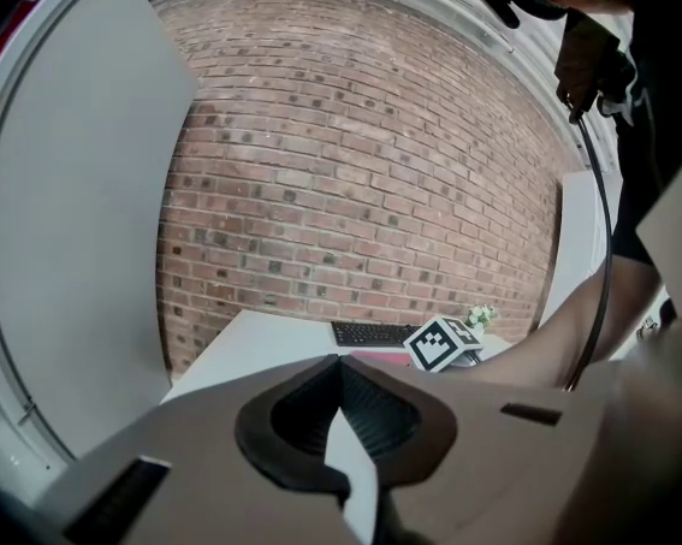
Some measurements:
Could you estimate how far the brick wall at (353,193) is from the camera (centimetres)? 57.4 cm
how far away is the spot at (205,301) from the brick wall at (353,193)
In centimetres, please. 64.1 cm
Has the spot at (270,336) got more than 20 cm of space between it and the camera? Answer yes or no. yes
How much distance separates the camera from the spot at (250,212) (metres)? 0.529 m
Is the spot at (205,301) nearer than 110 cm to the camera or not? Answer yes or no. yes
